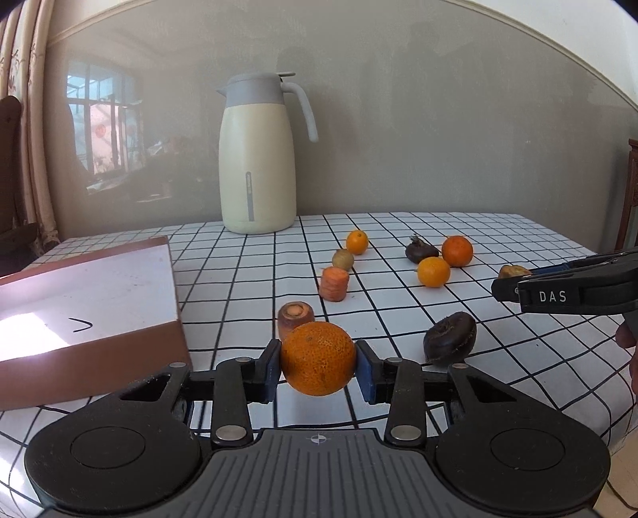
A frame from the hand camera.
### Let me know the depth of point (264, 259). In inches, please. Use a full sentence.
In this image, the depth of point (264, 259) is roughly 15.4 in.

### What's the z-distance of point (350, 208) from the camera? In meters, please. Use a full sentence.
The range from the camera to point (350, 208) is 0.631 m.

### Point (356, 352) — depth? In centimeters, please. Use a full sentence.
The z-distance from the camera to point (356, 352) is 13.1 cm.

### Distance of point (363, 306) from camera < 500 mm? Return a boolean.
true

